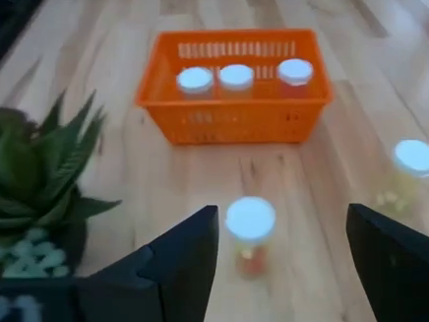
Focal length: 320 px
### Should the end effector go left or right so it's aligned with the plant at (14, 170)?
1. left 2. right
1

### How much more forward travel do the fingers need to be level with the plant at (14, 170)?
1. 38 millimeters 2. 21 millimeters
1

